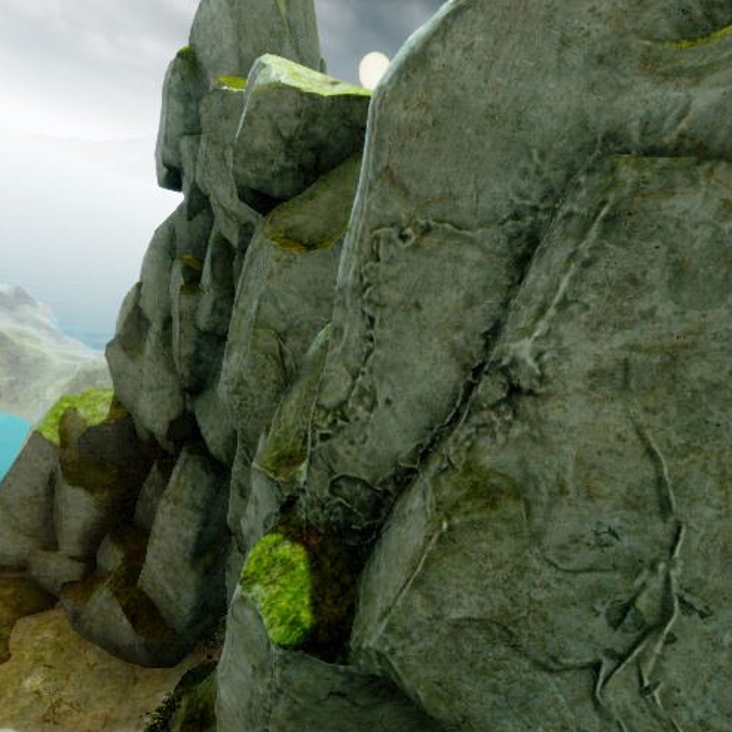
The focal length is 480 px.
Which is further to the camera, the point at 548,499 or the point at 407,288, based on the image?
the point at 407,288

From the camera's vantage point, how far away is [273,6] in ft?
38.6

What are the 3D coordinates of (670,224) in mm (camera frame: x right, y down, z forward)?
(1381, -635, 2193)

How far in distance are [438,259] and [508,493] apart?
1.49 m

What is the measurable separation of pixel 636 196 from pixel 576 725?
273cm

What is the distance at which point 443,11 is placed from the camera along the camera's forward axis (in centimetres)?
294

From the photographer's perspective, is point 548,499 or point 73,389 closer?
point 548,499

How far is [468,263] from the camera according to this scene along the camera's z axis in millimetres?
2980

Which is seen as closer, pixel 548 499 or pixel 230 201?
pixel 548 499

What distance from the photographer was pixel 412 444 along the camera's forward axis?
319 cm

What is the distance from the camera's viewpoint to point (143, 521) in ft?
54.4

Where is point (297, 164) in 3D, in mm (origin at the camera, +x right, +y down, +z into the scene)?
(-949, -2788, 6745)

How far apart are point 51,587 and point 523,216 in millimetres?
19993

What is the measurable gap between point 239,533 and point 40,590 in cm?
1372

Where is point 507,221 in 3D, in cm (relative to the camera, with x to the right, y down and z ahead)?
(84, -85, 288)

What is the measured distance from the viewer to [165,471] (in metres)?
16.3

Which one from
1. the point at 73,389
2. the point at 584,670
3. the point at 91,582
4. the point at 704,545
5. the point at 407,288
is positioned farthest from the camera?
the point at 73,389

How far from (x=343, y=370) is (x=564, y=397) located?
1606 millimetres

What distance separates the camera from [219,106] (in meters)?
8.93

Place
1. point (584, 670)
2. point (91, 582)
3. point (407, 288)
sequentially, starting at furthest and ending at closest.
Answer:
1. point (91, 582)
2. point (407, 288)
3. point (584, 670)

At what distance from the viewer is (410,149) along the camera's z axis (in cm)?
303

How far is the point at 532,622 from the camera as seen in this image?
246 centimetres

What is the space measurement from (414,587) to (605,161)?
2.47 metres
